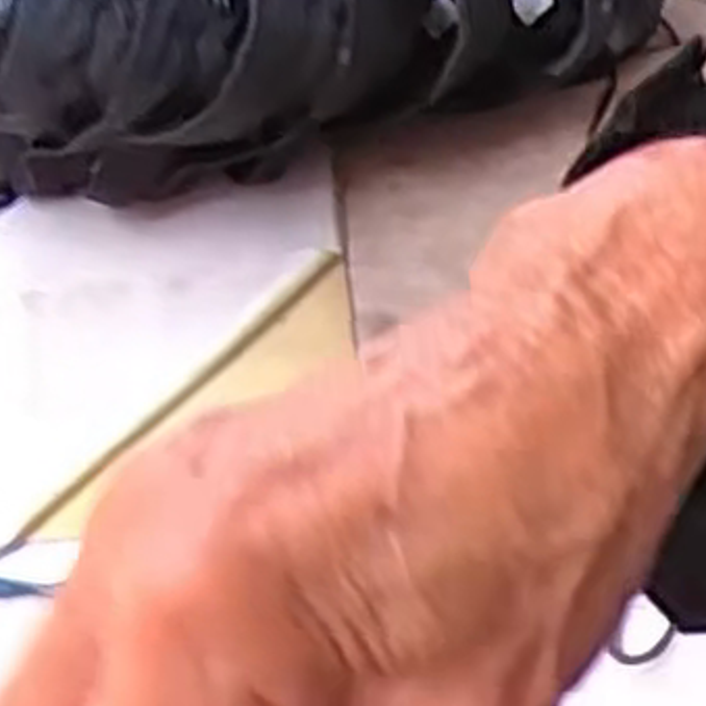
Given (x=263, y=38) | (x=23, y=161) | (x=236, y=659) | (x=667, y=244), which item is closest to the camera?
(x=236, y=659)

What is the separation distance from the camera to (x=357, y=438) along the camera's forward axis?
0.214 metres

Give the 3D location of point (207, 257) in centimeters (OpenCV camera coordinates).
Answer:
(-9.8, -6.5, 107.1)

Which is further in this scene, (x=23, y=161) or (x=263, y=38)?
(x=23, y=161)

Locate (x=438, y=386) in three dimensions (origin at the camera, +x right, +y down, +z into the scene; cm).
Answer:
(1.2, 0.5, 21.9)

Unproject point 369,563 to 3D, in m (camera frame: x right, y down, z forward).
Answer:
(0.002, 0.028, 0.205)

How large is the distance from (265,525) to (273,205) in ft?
2.937

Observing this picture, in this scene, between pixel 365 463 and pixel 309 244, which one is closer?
pixel 365 463

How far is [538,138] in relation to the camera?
1.123 m

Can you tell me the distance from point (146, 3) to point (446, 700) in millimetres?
845

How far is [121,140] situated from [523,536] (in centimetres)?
86.3

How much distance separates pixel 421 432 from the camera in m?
0.213

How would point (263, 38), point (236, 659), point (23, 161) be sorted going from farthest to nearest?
point (23, 161) > point (263, 38) > point (236, 659)

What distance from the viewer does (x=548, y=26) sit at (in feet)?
3.883

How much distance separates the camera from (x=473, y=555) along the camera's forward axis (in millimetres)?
206

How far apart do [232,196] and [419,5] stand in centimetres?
18.8

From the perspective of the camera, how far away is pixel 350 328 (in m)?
1.023

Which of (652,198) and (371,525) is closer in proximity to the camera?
(371,525)

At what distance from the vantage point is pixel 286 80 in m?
1.020

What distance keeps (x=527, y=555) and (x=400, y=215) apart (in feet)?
2.944

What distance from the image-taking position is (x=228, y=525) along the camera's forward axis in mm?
204

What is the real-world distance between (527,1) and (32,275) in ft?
1.376

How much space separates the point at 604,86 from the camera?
1175 mm
